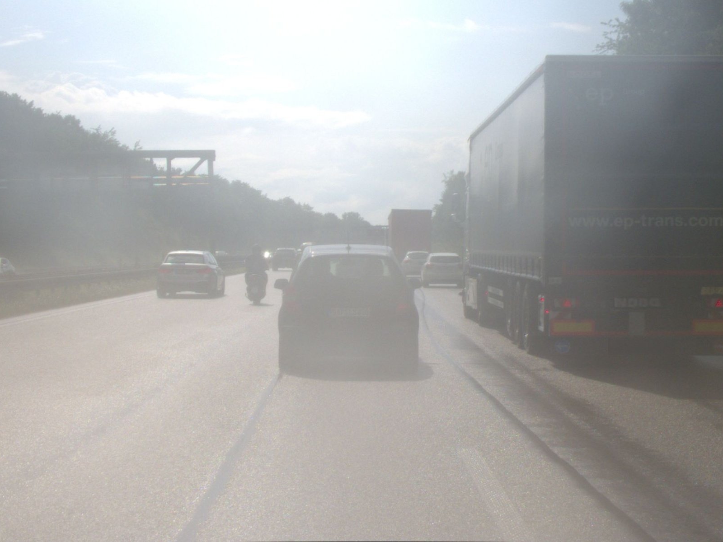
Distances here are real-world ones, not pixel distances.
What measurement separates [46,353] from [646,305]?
8287 millimetres

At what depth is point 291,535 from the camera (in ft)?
26.9

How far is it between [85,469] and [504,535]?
139 inches

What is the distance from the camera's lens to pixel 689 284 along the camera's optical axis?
19.3 m

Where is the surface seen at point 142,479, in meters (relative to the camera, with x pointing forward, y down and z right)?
(10.03, 1.34, -1.42)

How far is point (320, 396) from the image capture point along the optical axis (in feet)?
51.8

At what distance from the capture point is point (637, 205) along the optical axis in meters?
19.2

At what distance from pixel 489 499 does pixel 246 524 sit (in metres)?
1.62

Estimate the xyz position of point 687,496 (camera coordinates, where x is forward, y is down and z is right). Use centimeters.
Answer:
(960, 139, 202)

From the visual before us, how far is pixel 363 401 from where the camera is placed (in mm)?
15400

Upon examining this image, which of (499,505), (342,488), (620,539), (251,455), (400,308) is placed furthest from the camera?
(400,308)

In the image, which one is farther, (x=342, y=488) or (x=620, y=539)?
(x=342, y=488)

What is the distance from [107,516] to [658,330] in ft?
38.9

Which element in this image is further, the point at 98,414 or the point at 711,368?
the point at 711,368

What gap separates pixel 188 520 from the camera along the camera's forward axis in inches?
338

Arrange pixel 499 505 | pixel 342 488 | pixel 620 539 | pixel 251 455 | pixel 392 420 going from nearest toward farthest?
pixel 620 539, pixel 499 505, pixel 342 488, pixel 251 455, pixel 392 420

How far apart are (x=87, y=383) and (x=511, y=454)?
6961 millimetres

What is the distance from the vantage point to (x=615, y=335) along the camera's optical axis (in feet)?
63.5

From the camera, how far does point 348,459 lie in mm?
11287

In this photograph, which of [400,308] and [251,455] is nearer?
[251,455]

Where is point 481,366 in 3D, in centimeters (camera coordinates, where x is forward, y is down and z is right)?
(1966, 120, 153)

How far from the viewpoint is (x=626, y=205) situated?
1926 cm

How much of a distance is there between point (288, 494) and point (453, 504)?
41.8 inches
